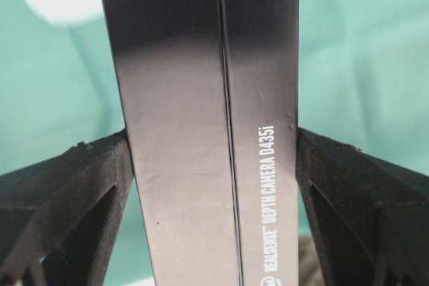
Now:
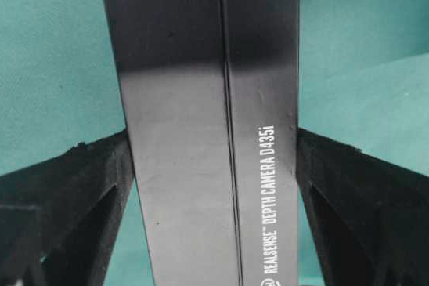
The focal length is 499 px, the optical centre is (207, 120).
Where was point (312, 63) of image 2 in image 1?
hidden
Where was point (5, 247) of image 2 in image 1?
on the gripper
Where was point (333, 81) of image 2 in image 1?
hidden
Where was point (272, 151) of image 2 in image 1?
moved
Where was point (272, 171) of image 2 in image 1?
moved
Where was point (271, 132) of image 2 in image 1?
moved
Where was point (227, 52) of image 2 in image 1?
moved
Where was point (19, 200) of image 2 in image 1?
on the gripper
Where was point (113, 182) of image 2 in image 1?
on the gripper
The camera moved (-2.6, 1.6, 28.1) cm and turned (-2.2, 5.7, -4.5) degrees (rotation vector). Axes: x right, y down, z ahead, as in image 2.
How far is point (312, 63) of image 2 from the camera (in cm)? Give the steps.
In image 1: hidden, so can't triangulate
Depth ≈ 25.5 cm
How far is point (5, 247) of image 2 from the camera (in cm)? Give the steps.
In image 1: it moves with the camera, so can't triangulate
Depth ≈ 8.5 cm
